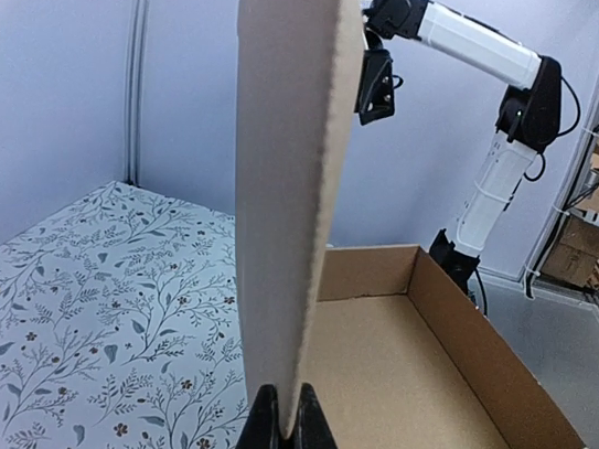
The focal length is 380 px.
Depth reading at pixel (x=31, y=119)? 559 mm
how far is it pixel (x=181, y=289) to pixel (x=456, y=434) 474 mm
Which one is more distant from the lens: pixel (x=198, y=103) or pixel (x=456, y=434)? Pixel (x=198, y=103)
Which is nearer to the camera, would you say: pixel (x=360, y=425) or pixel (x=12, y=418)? Pixel (x=360, y=425)
